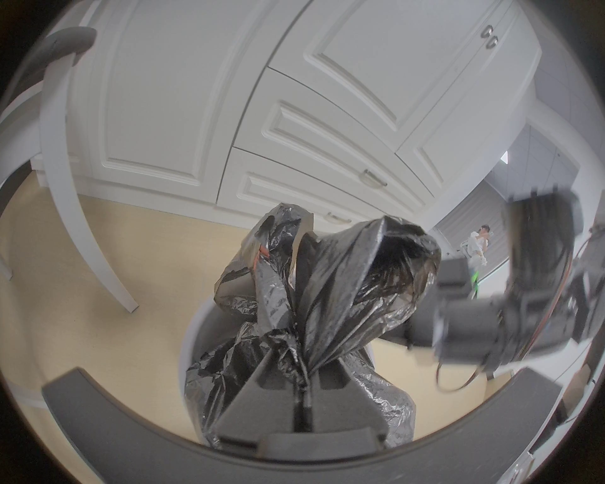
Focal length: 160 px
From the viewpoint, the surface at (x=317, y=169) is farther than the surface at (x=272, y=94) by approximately 16 cm.
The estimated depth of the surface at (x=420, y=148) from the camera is 40 cm.
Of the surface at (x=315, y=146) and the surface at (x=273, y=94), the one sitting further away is the surface at (x=315, y=146).
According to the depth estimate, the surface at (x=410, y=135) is 36 cm from the camera.
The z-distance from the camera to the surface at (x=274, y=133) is 32 cm.
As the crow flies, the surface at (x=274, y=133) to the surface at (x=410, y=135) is 38 cm.
